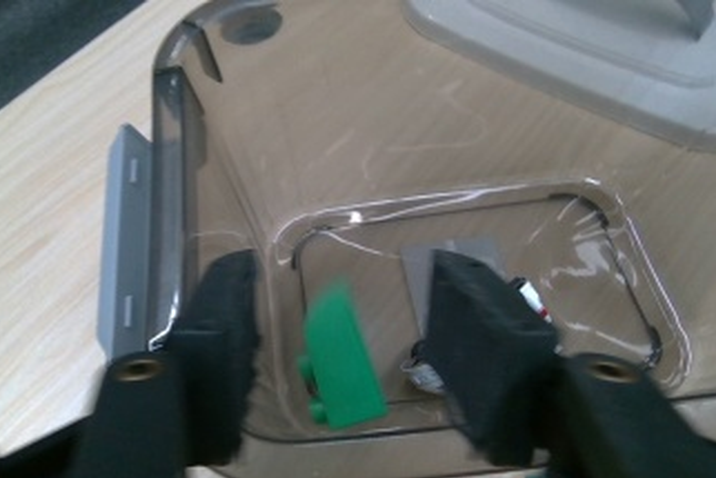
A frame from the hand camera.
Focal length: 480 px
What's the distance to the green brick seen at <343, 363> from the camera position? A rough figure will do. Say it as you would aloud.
twenty-three centimetres
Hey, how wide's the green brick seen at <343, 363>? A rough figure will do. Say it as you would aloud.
three centimetres
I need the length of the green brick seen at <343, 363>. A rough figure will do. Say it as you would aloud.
six centimetres
